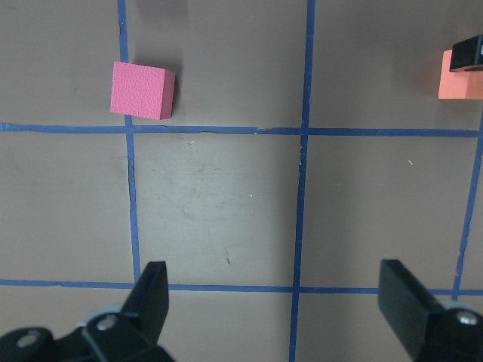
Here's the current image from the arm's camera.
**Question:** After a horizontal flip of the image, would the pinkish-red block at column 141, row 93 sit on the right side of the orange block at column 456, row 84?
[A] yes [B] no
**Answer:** [A]

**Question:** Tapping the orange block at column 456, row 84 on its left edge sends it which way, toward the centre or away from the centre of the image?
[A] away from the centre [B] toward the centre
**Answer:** [A]

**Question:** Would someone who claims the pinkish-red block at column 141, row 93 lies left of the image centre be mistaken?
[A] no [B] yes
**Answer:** [A]

